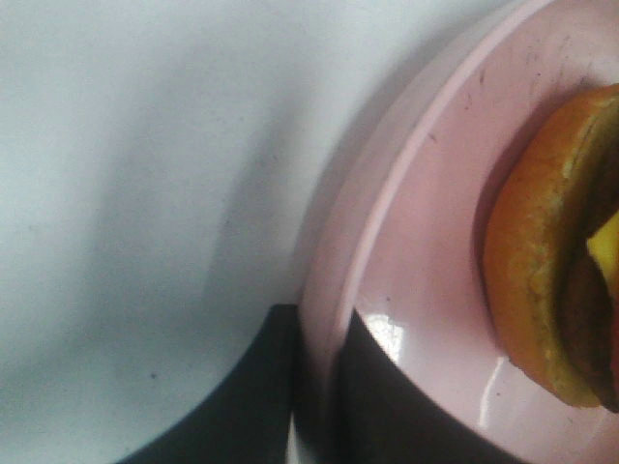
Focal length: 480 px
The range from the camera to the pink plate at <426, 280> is 0.14m.
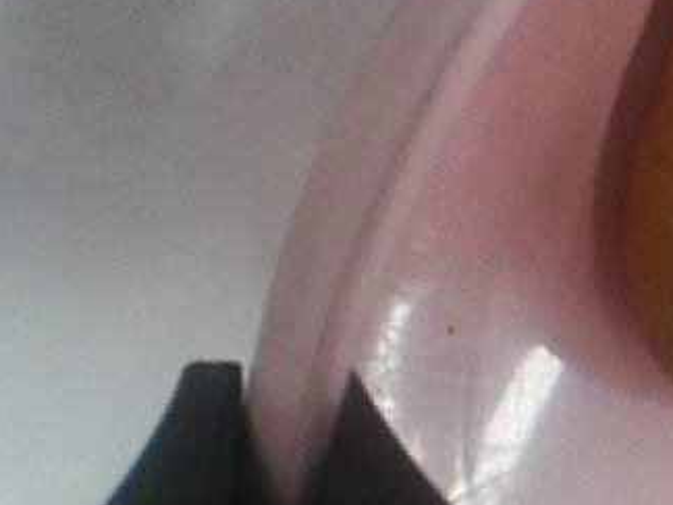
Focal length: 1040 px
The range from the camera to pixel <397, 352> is 0.12m.
